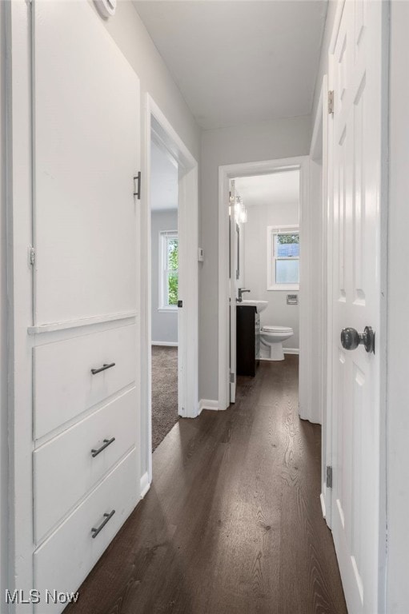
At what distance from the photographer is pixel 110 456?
1238 mm

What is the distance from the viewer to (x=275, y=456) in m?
1.90

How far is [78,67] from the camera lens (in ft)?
3.39

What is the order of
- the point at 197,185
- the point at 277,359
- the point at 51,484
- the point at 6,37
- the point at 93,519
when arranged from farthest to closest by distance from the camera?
the point at 277,359 → the point at 197,185 → the point at 93,519 → the point at 51,484 → the point at 6,37

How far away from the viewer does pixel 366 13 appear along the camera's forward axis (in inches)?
29.7

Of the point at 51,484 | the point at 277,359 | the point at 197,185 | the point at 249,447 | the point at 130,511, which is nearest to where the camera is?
the point at 51,484

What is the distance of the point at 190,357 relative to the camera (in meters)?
2.49

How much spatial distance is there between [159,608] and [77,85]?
175cm

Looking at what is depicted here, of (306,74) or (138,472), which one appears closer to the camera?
(138,472)

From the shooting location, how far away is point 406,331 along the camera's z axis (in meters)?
0.53

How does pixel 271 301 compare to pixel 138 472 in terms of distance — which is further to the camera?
pixel 271 301

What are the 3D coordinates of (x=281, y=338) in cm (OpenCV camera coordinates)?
(112, 46, 441)

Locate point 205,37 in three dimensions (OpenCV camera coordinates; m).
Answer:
(0.00, -1.55, 1.74)

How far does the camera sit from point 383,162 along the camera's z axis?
611 mm

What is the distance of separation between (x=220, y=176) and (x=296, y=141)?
67 centimetres

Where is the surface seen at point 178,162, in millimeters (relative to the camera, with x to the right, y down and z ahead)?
(-200, -1127, 2361)

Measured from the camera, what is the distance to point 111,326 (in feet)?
4.09

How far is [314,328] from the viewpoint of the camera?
2.43 m

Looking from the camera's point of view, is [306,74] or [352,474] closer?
[352,474]

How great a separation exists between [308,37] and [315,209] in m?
1.05

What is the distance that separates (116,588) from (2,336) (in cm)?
96

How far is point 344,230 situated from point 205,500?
1393mm

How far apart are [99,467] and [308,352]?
1.81 m
